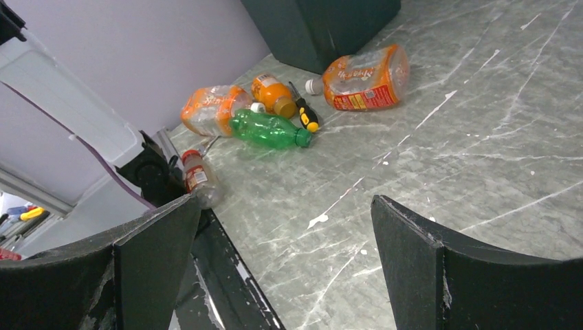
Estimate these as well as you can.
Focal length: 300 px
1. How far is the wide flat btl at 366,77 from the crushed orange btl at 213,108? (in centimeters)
31.7 centimeters
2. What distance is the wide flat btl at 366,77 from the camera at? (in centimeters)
51.7 centimeters
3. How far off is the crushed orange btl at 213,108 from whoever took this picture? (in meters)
0.624 meters
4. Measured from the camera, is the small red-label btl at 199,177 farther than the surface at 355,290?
yes
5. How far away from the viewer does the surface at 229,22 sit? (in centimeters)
74.3 centimeters
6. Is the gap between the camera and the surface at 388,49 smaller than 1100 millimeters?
yes
